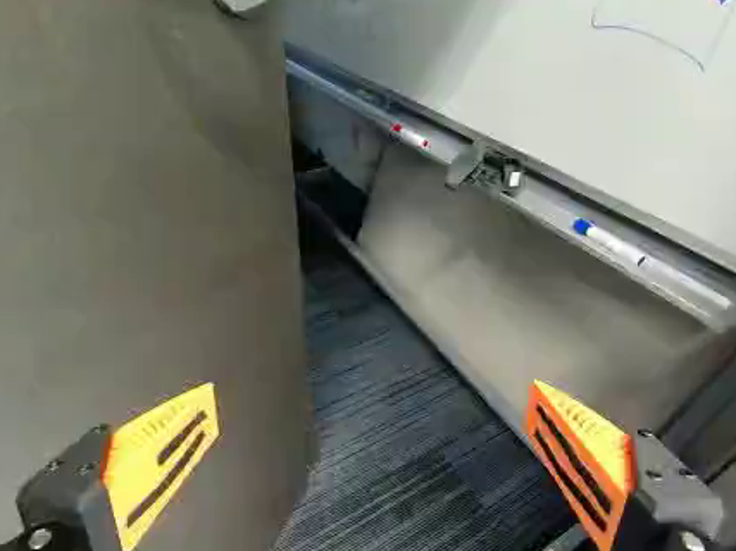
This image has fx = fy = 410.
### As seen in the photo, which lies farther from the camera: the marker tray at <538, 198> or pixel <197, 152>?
marker tray at <538, 198>

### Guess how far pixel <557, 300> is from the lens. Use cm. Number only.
98

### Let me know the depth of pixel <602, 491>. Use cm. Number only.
12

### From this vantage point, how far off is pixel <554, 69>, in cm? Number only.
69

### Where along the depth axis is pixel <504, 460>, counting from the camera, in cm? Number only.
106

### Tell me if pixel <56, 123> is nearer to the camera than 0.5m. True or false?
True

